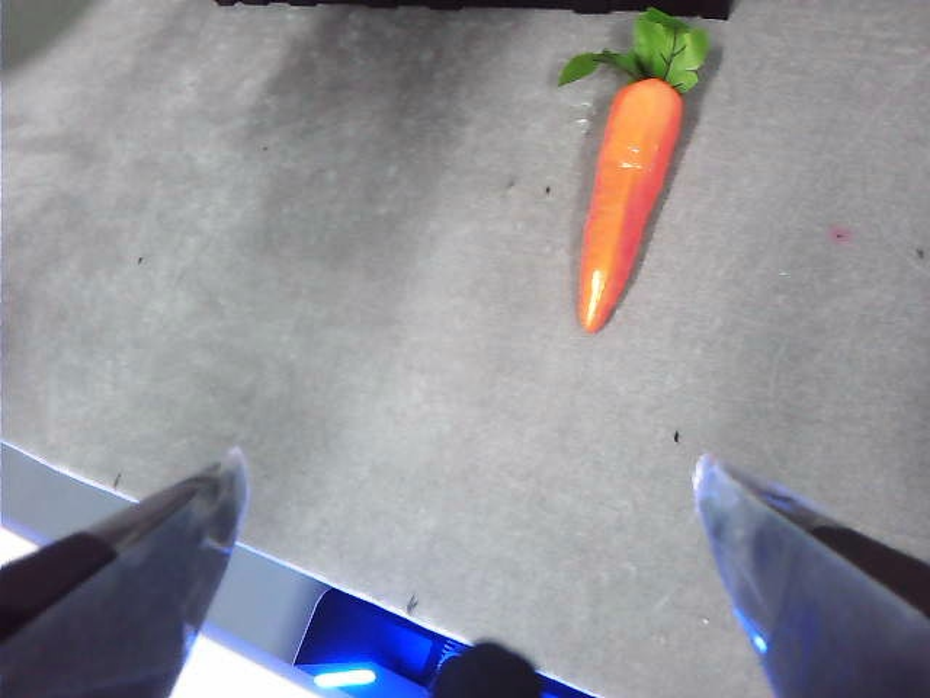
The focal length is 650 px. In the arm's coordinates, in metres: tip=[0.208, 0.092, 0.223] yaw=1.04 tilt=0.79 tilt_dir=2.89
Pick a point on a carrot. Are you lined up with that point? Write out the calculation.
Carrot: at (670, 50)
Spot straight below the gripper: (588, 556)
Gap right in the image: about 0.065 m
Gap up in the image: about 0.262 m
Image right, in the arm's axes = (cos(yaw), sin(yaw)) = (cos(1.04), sin(1.04)) = (0.506, 0.862)
Image up, in the arm's axes = (-sin(yaw), cos(yaw)) = (-0.862, 0.506)
Move = gap right * image right + gap up * image up = 0.065 * (0.506, 0.862) + 0.262 * (-0.862, 0.506) = (-0.193, 0.189) m
New position = tip + move = (0.208, 0.092) + (-0.193, 0.189) = (0.015, 0.281) m
Distance to move = sqrt((-0.193)^2 + 0.189^2) = 0.270 m
Lined up (within 0.02 m)? 0.270 >= 0.02, so no
